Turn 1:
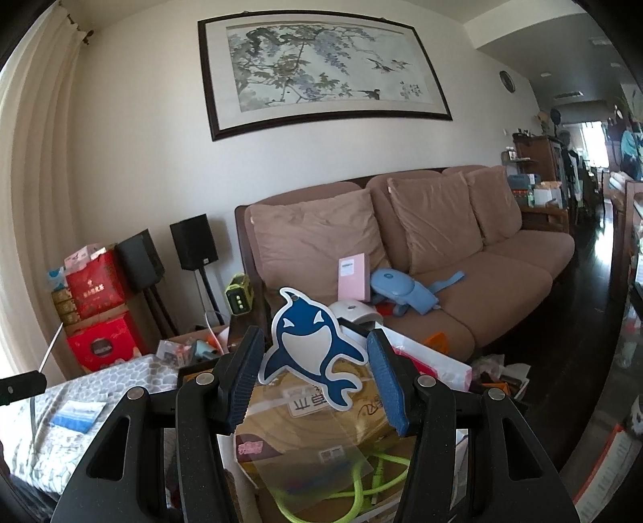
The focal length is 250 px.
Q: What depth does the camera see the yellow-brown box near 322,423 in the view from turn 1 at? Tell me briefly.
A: Around 156mm.
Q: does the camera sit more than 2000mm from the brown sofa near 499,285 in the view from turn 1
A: No.
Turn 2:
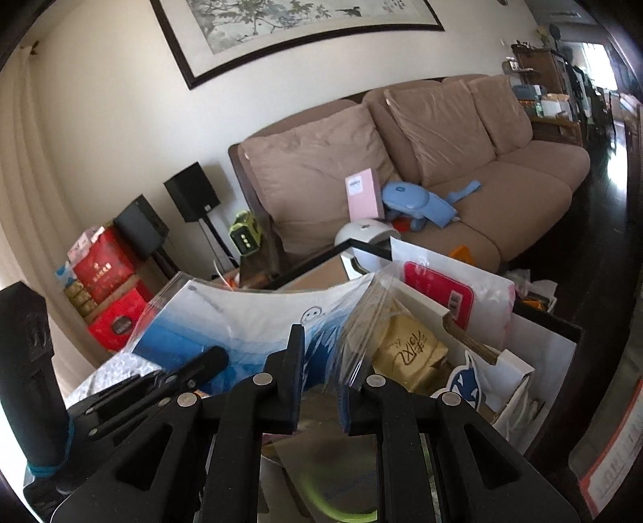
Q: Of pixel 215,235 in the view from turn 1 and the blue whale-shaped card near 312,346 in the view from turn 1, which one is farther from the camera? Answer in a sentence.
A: Pixel 215,235 in the view from turn 1 is the more distant one.
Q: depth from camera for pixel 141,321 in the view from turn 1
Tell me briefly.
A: About 820mm from the camera.
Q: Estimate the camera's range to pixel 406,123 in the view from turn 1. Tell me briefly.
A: Approximately 1335mm.
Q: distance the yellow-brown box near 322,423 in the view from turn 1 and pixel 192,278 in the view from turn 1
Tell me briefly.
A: Close to 1180mm.
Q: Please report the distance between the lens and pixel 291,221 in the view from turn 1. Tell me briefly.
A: Approximately 990mm.
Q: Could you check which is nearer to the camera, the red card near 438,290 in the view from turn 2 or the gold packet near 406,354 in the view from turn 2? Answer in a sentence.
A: It looks like the gold packet is nearer.
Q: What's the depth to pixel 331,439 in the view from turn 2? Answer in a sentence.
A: Its depth is about 111mm.
